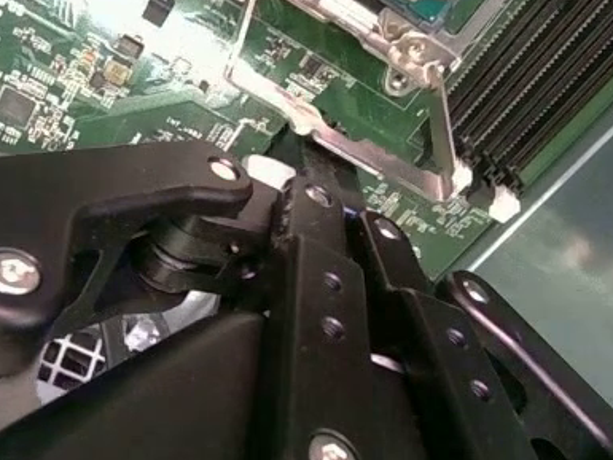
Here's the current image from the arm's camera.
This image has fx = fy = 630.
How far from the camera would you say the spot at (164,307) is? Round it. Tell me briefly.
Depth: 11 centimeters.
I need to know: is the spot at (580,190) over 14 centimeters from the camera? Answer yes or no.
yes
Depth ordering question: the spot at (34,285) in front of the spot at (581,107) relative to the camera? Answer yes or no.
yes
